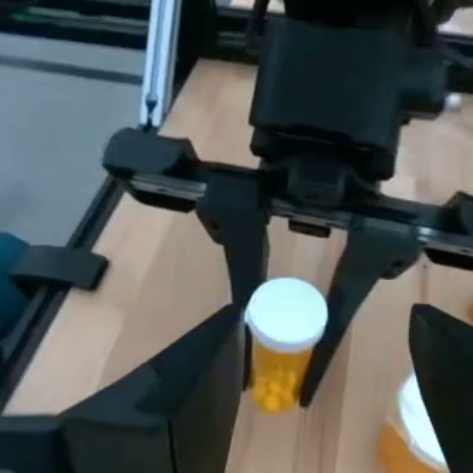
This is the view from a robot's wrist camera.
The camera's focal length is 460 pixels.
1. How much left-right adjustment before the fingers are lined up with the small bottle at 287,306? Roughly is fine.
Left 1 centimetre
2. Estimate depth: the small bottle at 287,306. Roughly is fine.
15 centimetres
